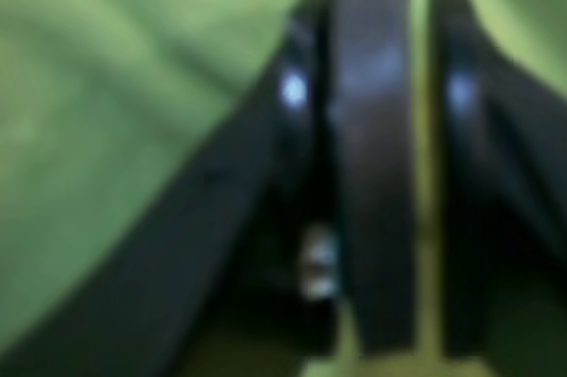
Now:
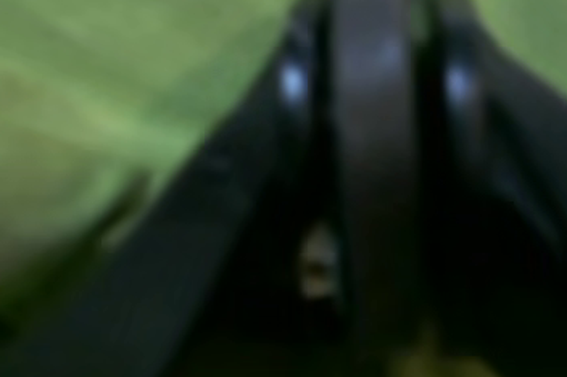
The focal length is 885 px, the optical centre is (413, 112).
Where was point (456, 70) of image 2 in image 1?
on the gripper
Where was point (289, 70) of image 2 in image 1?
on the gripper
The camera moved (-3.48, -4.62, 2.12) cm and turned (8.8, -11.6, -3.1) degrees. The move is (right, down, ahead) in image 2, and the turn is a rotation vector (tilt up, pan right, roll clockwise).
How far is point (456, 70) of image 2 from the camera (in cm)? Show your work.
In image 1: it moves with the camera, so can't triangulate
Estimated depth ≈ 9.2 cm
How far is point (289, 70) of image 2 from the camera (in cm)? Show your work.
In image 1: it moves with the camera, so can't triangulate
Estimated depth ≈ 9.3 cm
